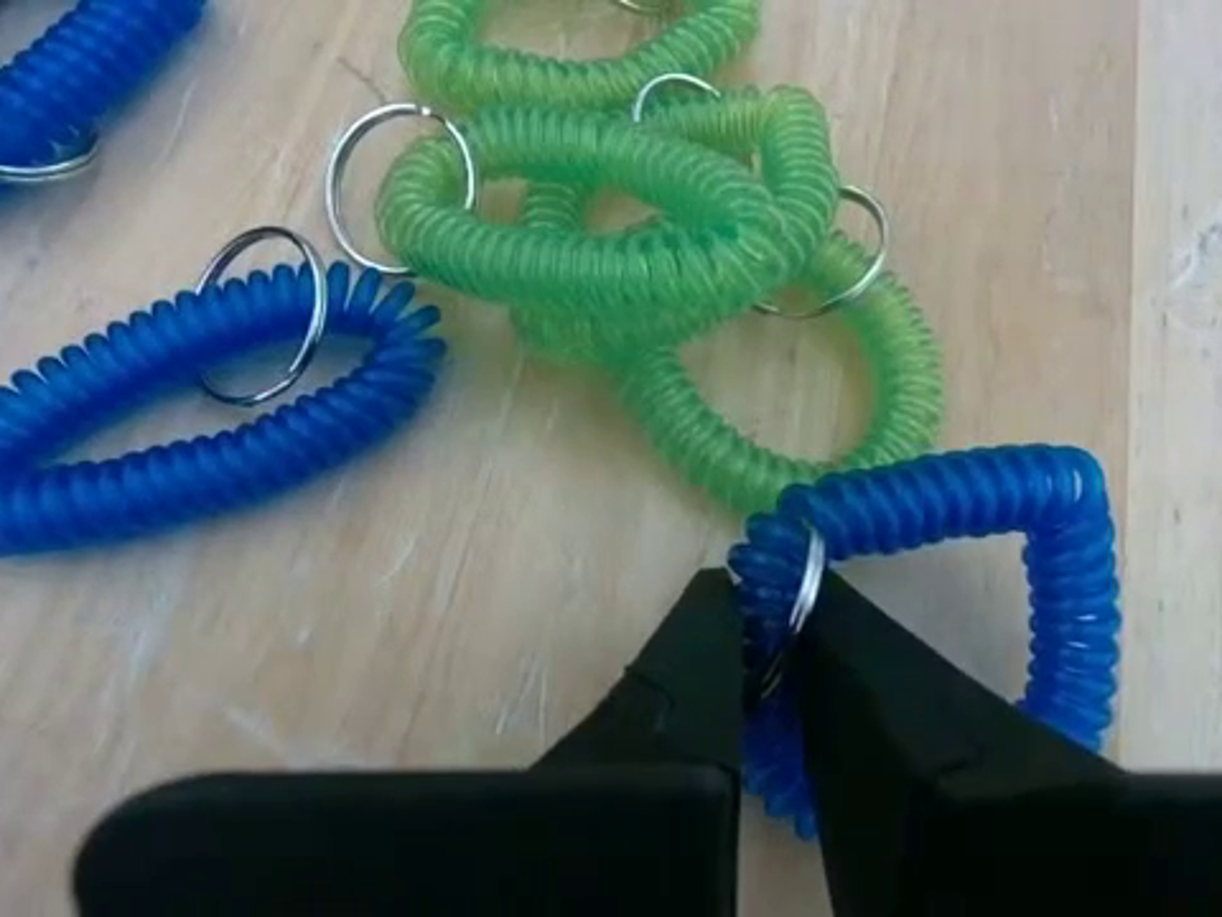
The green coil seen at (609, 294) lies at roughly 9.7 cm from the camera.
